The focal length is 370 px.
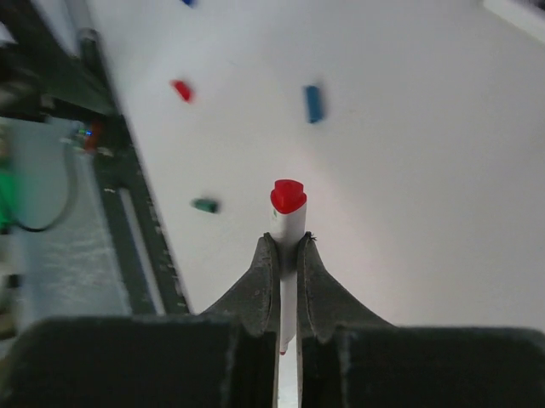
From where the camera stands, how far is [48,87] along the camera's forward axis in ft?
0.822

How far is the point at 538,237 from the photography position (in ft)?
0.681

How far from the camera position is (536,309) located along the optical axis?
0.684 feet

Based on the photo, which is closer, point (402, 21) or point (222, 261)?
point (402, 21)

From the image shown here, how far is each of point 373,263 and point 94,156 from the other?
0.458 m

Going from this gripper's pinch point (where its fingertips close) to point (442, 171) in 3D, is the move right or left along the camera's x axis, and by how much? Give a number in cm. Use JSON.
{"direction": "right", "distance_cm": 10.8}

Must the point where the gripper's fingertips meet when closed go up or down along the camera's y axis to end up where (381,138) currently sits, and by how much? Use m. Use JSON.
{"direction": "up", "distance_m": 0.067}

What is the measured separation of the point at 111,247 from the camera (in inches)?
20.95

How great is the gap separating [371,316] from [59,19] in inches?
30.30

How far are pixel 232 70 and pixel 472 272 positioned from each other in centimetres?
28.6

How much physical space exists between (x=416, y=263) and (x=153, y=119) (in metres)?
0.361

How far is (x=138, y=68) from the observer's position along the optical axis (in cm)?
49.1

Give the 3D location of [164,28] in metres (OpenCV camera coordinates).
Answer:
(-0.130, -0.214, 0.452)

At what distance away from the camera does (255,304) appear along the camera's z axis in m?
0.084

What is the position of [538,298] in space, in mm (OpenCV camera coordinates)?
(159, 57, 208)

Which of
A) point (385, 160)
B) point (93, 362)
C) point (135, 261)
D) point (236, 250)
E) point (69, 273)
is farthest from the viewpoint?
point (69, 273)

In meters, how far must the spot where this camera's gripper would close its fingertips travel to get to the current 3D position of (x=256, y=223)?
0.208

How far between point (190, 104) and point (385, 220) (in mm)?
263

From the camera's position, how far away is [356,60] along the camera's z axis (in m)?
0.284

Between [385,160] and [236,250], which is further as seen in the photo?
[236,250]

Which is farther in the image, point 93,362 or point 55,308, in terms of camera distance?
point 55,308

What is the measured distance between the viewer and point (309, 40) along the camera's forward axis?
31.3cm

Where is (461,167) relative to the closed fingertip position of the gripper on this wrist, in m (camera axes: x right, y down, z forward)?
(0.118, -0.041, 0.086)

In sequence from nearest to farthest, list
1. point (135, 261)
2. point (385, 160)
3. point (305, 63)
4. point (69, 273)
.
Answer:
point (385, 160) → point (305, 63) → point (135, 261) → point (69, 273)

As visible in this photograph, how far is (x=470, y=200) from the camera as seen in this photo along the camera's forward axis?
0.232 metres

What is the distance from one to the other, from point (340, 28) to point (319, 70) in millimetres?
36

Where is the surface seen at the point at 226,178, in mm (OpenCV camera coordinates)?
(-47, -27, 383)
